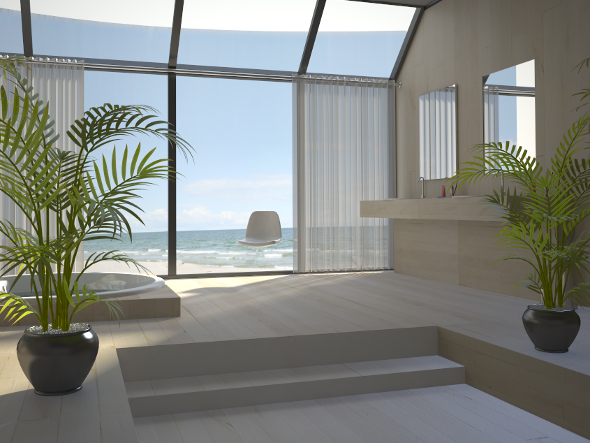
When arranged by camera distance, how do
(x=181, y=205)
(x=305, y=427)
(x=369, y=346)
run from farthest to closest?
(x=181, y=205) > (x=369, y=346) > (x=305, y=427)

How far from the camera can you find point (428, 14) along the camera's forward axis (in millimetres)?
6233

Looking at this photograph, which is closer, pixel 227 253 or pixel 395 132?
pixel 395 132

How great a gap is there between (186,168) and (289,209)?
299 cm

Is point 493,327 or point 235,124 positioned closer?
point 493,327

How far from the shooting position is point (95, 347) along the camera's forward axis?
2.36 m

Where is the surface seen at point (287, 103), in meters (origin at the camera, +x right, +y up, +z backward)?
(-0.21, 3.22, -16.71)

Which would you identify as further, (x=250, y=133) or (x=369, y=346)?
(x=250, y=133)

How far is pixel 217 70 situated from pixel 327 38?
1120 cm

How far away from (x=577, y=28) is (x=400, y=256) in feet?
9.66

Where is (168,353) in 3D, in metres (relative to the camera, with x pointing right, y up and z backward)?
(-0.65, -0.67, -3.17)

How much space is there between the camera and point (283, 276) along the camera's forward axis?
638 cm

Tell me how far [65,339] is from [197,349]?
1.03 meters

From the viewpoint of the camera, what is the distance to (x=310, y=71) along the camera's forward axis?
16.8 m

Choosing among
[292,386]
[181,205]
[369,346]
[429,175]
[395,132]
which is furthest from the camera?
[181,205]

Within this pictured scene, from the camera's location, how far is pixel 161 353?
10.4ft

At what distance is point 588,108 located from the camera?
432 cm

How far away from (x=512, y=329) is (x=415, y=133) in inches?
130

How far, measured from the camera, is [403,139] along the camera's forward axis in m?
6.76

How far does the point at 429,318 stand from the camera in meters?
3.94

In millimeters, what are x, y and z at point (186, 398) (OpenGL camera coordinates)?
(-514, -833, -2935)

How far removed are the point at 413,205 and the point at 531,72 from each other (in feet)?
4.83

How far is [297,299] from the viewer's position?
4.76 meters
